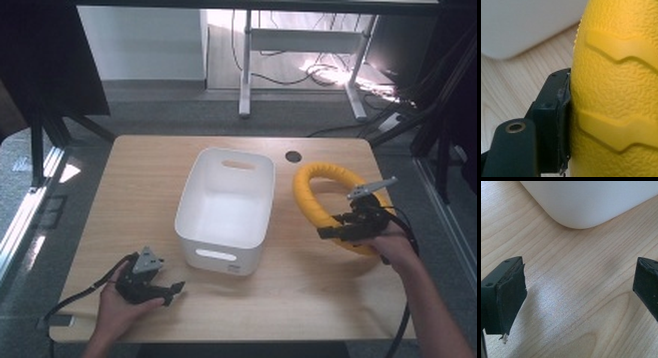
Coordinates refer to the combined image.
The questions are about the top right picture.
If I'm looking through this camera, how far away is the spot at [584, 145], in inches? Somewhere near 3.1 in.
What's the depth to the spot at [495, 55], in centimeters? About 25.4 cm from the camera.
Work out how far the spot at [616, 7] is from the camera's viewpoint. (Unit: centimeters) 7.5 cm or so.
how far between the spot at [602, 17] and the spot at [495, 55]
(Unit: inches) That's roughly 7.8 in.
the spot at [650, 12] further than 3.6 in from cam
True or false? false
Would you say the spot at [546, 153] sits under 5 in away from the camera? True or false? true
